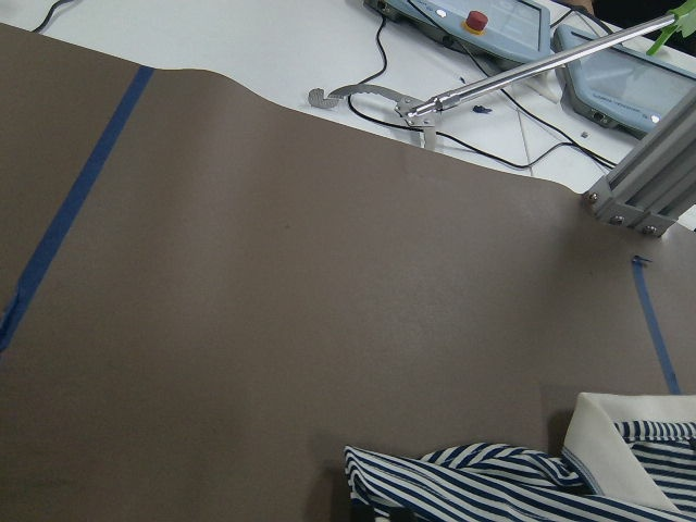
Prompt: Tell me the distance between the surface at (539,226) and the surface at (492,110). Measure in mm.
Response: 334

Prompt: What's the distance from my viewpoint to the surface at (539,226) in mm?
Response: 397

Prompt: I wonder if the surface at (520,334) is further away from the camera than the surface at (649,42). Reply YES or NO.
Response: NO

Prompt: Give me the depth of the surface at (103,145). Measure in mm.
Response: 316

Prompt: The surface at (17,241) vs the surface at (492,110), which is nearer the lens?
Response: surface at (17,241)

